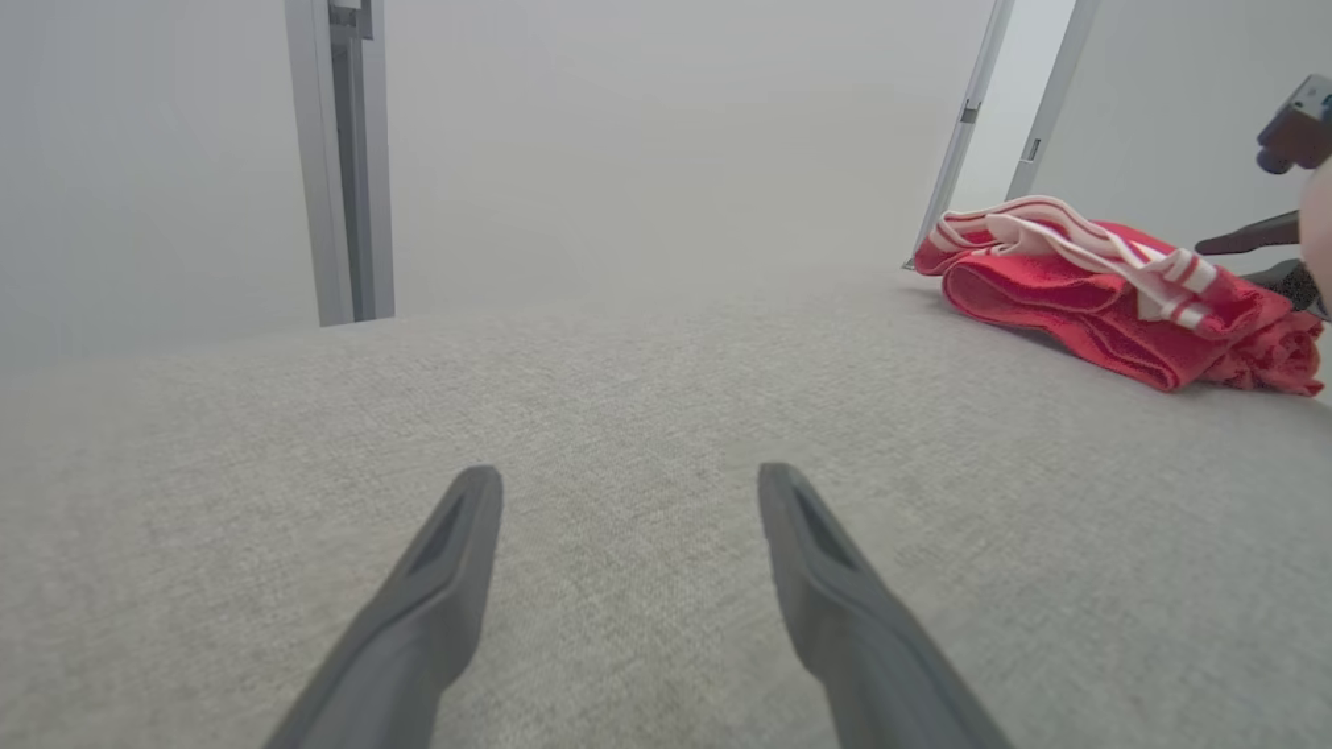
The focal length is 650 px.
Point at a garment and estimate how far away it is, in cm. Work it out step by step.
Pixel: (1066, 274)
Opposite edges: (934, 227), (1314, 373)
Apparent size = √((1314 − 934)² + (373 − 227)²) = 407 px
Actual size ≈ 21.0 cm
Distance from the camera = focal length × actual size ÷ apparent size = 650 × 21.0 ÷ 407 = 33.5 cm
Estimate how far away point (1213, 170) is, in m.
0.816
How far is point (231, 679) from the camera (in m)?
0.112
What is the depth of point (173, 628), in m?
0.120
